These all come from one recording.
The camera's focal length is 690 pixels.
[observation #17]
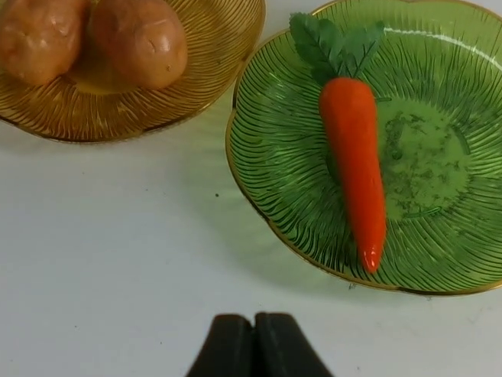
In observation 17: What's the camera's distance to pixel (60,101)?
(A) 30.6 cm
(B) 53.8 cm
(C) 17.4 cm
B
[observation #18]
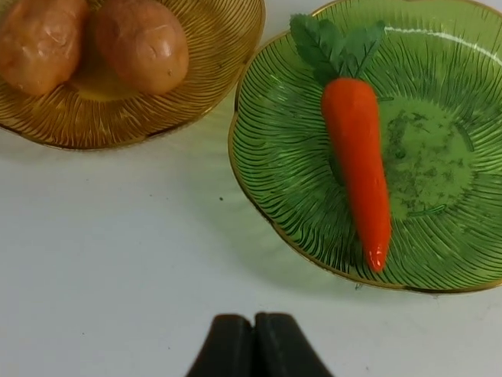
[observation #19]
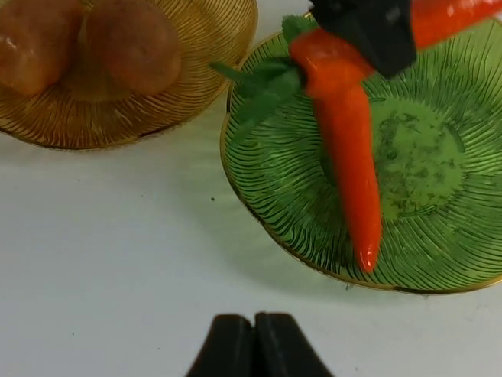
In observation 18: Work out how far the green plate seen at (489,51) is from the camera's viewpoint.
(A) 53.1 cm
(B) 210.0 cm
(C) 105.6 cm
A
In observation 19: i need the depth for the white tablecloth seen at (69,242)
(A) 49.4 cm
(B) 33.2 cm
A
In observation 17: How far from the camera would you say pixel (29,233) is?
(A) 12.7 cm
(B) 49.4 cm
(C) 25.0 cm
B
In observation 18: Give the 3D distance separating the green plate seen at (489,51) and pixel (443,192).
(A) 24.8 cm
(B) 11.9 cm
B
